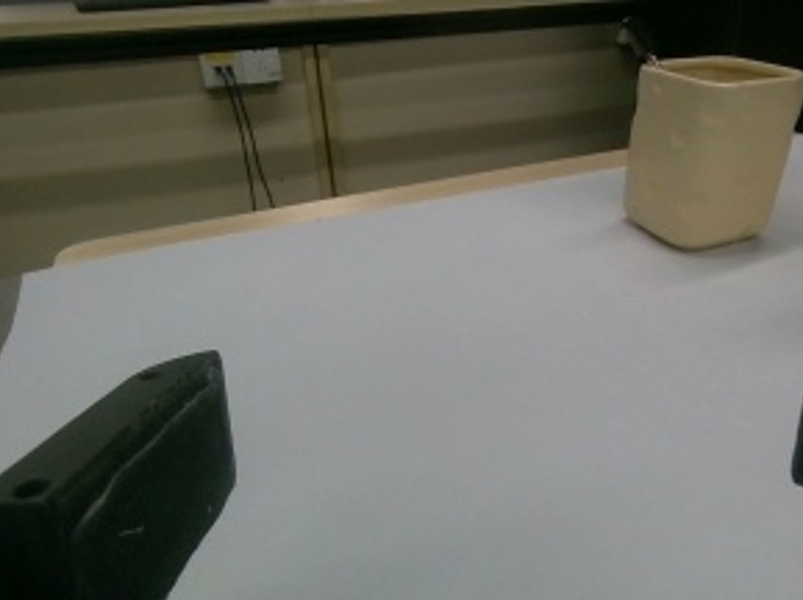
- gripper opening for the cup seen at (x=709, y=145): 9.9 cm
